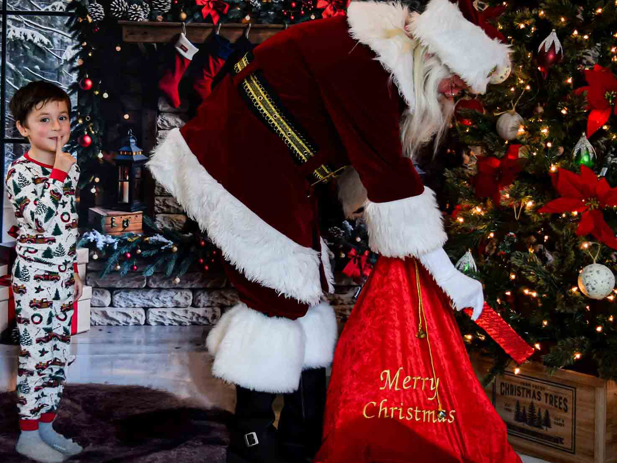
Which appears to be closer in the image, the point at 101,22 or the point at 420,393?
the point at 420,393

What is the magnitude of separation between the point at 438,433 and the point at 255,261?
734mm

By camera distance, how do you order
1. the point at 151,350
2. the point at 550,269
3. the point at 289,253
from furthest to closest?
1. the point at 151,350
2. the point at 550,269
3. the point at 289,253

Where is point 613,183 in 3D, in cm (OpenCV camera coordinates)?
(100, -16, 231)

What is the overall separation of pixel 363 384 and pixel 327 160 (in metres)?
0.67

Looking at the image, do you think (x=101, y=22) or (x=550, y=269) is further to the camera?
(x=101, y=22)

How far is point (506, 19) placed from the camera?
2.54 meters

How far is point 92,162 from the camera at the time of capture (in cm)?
404

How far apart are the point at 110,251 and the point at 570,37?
8.97ft

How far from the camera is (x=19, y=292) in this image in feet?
6.75

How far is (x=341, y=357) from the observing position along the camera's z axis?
2110 millimetres

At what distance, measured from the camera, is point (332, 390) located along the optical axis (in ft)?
6.90

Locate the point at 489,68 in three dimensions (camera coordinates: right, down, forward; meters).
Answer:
(0.49, -0.44, 1.89)

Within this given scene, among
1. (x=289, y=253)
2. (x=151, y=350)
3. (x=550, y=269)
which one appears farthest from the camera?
(x=151, y=350)

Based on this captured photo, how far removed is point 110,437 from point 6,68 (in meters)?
2.78

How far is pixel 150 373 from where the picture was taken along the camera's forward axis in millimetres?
3111

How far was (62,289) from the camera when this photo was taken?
2.12 meters

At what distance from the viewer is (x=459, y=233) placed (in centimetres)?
254

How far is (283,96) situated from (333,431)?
0.99 m

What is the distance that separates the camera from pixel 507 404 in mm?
2398

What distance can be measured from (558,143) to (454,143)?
6.48 feet

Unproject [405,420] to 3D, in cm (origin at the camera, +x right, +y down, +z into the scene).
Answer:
(28, 55, 202)

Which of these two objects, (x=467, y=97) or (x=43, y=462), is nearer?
(x=43, y=462)
